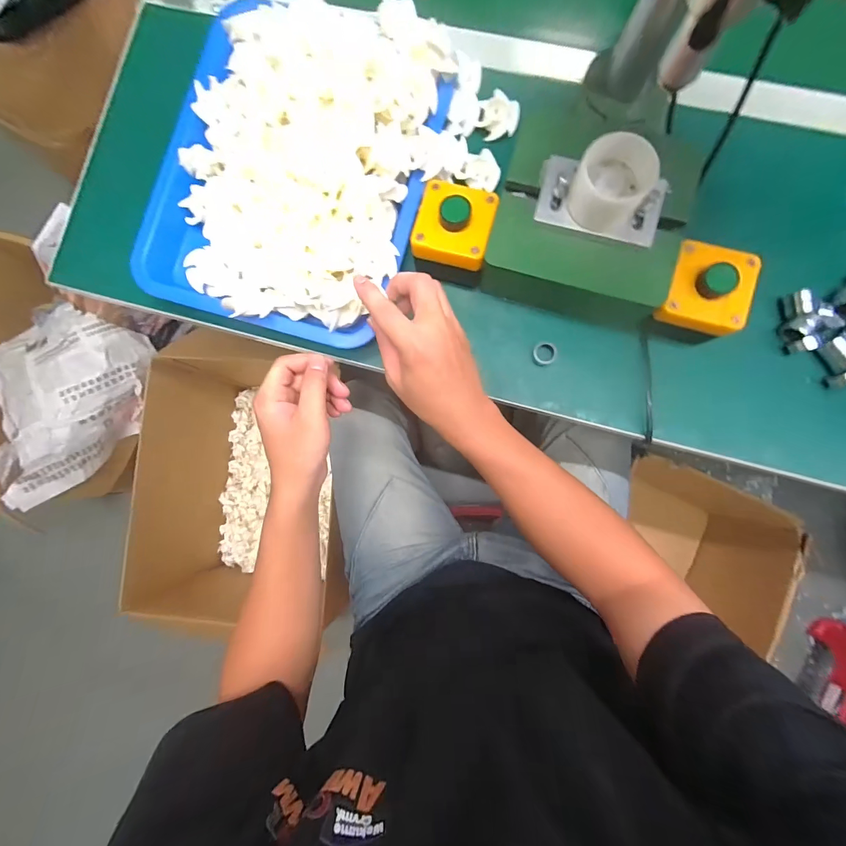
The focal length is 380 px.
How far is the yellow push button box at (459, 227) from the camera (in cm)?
35.9
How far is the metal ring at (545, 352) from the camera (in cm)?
37.4
